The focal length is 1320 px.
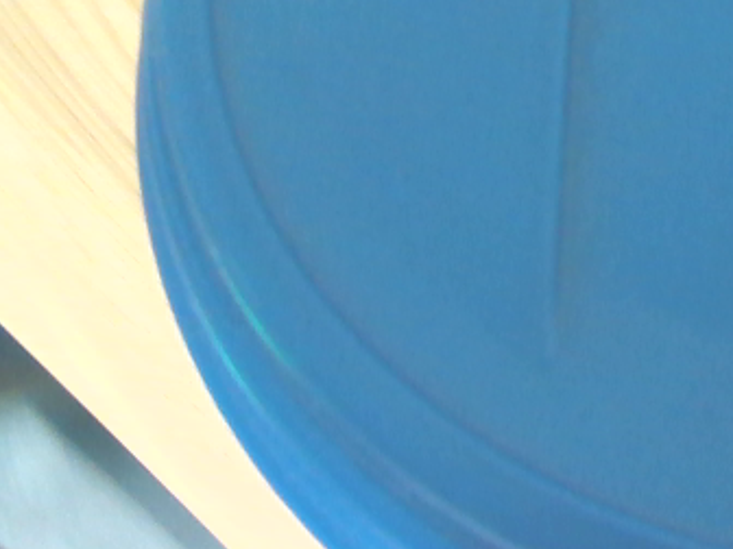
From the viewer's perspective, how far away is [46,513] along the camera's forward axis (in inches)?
51.15

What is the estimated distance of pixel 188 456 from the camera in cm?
38.2

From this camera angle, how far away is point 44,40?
377 mm

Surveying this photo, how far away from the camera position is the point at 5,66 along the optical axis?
1.241 ft

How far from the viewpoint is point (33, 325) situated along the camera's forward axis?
1.256 ft

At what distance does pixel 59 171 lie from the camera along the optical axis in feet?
1.242

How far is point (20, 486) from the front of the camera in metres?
1.297

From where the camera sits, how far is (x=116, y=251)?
0.378 m

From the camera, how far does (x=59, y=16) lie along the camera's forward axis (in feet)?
1.234
